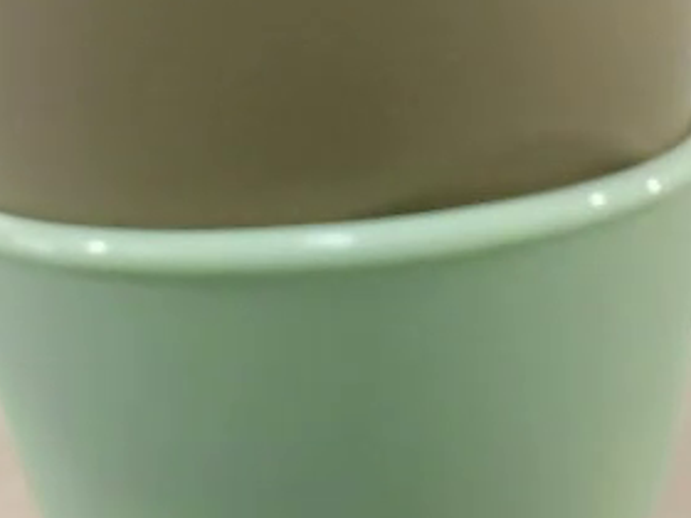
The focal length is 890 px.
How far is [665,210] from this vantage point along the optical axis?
0.062 metres

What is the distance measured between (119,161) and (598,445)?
4.3 cm

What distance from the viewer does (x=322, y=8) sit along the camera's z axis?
0.168 feet

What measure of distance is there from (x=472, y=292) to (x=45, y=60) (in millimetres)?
32

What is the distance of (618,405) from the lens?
68 mm

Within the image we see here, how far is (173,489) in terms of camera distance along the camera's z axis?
6.5 centimetres

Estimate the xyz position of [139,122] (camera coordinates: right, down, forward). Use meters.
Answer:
(-0.013, -0.009, 0.055)

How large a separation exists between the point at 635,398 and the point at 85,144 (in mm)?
47

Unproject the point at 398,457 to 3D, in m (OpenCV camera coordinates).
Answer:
(0.004, 0.014, 0.061)

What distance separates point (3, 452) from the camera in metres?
0.608

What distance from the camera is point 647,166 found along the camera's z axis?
0.205 feet

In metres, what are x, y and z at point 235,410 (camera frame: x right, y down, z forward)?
(-0.008, 0.010, 0.060)

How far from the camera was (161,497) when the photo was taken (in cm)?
6.6

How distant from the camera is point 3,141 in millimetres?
60

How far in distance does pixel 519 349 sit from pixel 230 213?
0.022 metres

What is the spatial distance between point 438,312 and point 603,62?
0.067 ft

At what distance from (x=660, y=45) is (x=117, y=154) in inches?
1.53

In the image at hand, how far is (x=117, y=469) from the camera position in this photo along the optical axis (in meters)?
0.066
